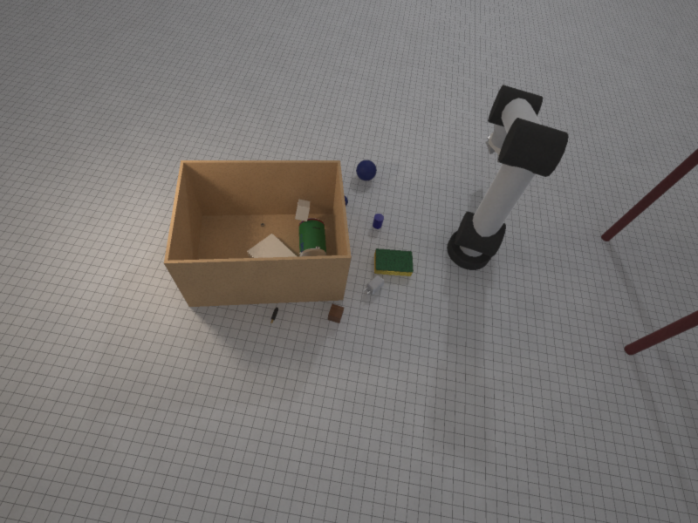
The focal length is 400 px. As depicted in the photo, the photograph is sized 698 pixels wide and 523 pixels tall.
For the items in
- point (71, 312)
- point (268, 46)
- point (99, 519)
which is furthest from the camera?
point (268, 46)

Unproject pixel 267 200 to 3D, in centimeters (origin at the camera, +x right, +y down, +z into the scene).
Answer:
(-23.4, -17.6, 114.8)

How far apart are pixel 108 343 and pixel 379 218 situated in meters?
0.780

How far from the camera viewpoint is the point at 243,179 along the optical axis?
1.069 m

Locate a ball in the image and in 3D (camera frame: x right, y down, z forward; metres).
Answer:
(366, 170), at (0.054, -0.288, 1.264)

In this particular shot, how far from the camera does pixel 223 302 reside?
1028mm

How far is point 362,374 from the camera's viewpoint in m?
0.986

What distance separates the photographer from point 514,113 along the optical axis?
98.1 cm

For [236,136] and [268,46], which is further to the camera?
[268,46]

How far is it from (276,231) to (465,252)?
1.818ft

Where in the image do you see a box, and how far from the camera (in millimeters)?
[303,210], 1092 millimeters

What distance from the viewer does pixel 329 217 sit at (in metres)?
1.222

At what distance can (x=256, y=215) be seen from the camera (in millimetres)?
1200

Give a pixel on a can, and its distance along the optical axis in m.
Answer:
(311, 238), 1.088 m

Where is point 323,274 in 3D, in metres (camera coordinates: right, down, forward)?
(-0.061, 0.030, 0.951)

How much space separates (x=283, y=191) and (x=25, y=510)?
2.909 ft

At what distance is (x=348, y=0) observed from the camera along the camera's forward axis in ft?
6.245

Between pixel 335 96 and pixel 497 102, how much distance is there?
67.8cm

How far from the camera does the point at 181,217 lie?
3.150ft

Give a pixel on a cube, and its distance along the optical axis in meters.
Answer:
[335, 313], 1.027 meters

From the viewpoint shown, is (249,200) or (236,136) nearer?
(249,200)
